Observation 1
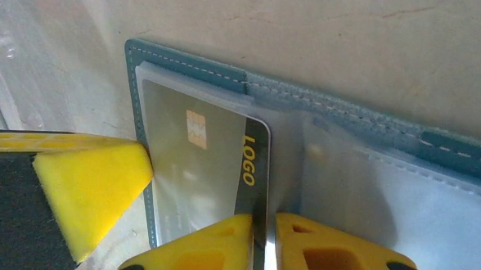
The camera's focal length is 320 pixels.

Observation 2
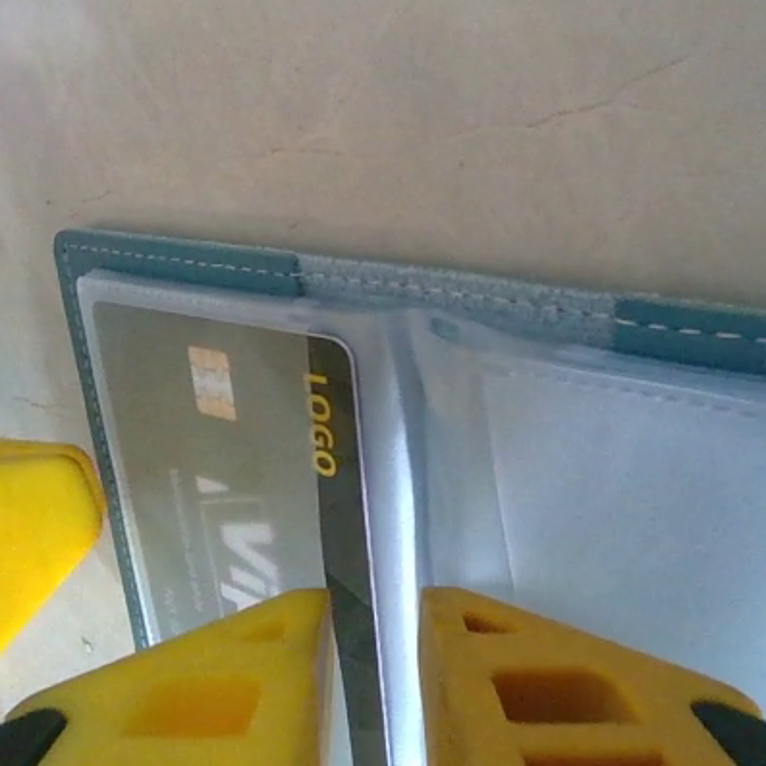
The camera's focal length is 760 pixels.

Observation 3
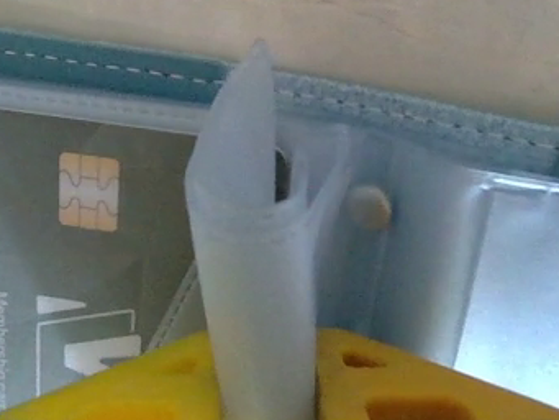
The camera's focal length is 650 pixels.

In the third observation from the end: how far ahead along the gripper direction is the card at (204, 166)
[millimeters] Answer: 22
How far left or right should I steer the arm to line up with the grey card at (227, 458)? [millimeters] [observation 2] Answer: left by 25
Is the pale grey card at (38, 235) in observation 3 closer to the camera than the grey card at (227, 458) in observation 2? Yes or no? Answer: Yes.
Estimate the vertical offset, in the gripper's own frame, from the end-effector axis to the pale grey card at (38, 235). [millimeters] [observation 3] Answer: up by 13
